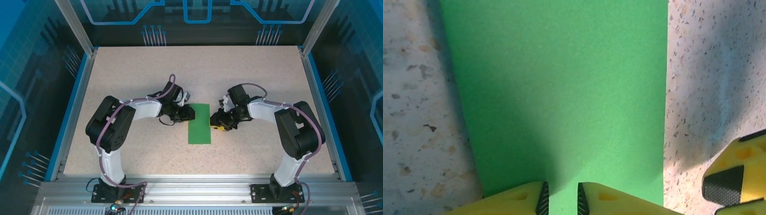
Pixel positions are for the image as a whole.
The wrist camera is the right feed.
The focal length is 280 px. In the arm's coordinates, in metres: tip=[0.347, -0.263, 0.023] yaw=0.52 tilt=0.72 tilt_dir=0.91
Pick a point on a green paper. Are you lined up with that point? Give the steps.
Green paper: pixel (553, 60)
Going straight down, the gripper lands at: (543, 181)
Offset right in the picture ~ 0.003 m
Offset up in the picture ~ 0.044 m
Picture right, in the arm's axes = (cos(yaw), sin(yaw)) = (cos(0.52), sin(0.52)) = (0.868, 0.497)
Picture up, in the arm's axes = (-sin(yaw), cos(yaw)) = (-0.497, 0.868)
Move = offset right * picture right + offset up * picture up = 0.003 * (0.868, 0.497) + 0.044 * (-0.497, 0.868) = (-0.019, 0.040) m
Goal = tip + move = (0.347, -0.263) + (-0.019, 0.040) = (0.328, -0.223) m
Distance to move = sqrt((-0.019)**2 + 0.040**2) = 0.044 m
Lined up (within 0.02 m)? 0.044 >= 0.02, so no
